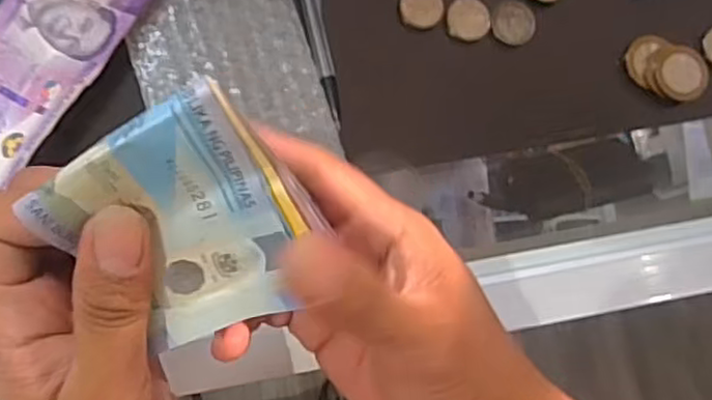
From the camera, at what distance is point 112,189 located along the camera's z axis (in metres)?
0.21

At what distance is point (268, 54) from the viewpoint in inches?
14.25

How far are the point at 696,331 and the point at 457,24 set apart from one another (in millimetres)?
1342

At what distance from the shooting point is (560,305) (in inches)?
14.57

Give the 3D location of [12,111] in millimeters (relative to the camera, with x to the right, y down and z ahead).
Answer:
(-165, -43, 336)

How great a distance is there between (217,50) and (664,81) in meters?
0.24

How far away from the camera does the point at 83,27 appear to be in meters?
0.35

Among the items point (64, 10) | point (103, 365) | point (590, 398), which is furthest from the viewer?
point (590, 398)

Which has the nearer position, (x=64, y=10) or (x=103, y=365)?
(x=103, y=365)

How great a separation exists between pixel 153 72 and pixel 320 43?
3.36 inches

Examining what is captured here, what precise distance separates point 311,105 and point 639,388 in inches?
51.27

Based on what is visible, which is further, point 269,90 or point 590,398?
point 590,398

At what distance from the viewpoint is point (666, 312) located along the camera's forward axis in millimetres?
1497

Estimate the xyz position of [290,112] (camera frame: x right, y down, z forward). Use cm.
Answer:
(-3.3, -4.4, 35.9)

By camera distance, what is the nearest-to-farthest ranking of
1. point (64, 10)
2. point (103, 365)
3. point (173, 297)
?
point (103, 365)
point (173, 297)
point (64, 10)

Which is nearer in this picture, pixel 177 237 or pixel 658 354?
pixel 177 237

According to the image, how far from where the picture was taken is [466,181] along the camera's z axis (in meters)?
0.86

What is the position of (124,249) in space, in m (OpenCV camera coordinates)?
(-0.071, 0.015, 0.213)

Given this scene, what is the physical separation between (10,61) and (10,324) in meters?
0.17

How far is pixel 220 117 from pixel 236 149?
1.1 centimetres

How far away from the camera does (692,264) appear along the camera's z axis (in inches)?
15.64

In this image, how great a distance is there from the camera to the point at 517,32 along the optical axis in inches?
15.47

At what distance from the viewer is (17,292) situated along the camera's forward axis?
21.5cm
